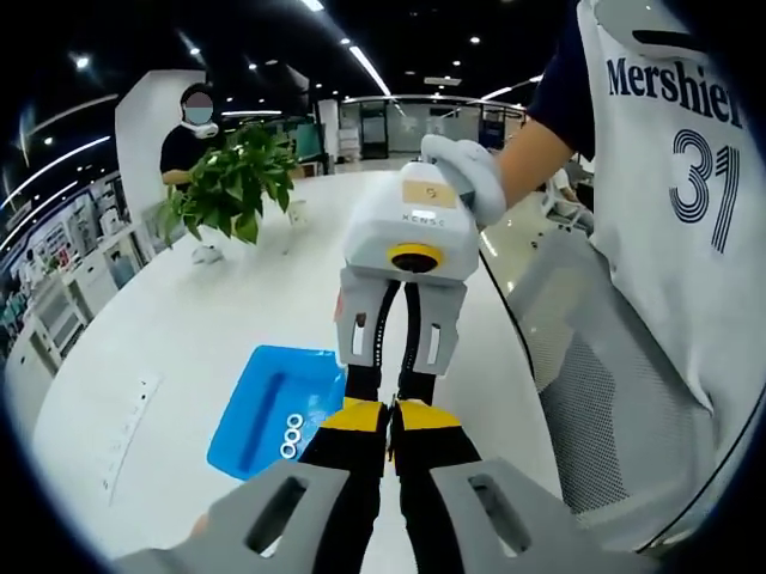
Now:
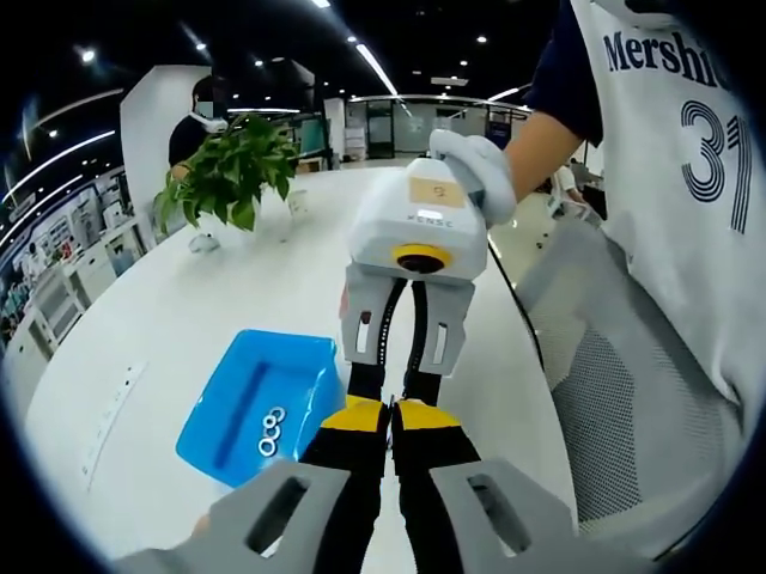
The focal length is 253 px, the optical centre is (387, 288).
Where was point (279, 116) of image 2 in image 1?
[273, 118]
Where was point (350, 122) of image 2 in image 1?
[344, 123]
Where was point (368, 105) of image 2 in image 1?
[361, 106]
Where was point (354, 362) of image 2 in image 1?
moved
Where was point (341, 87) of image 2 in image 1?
[335, 89]
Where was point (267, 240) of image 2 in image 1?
[269, 252]
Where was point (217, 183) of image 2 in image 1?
[219, 198]
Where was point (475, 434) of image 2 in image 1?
[474, 435]
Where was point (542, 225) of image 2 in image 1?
[537, 224]
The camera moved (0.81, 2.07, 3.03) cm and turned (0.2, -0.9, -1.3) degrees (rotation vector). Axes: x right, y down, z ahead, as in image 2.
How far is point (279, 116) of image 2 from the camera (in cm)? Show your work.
In image 1: (273, 118)
Lens distortion: too large to triangulate
Depth by eye ≈ 428.3 cm
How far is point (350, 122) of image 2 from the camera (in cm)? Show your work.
In image 1: (344, 123)
Lens distortion: too large to triangulate
Depth by eye ≈ 542.8 cm
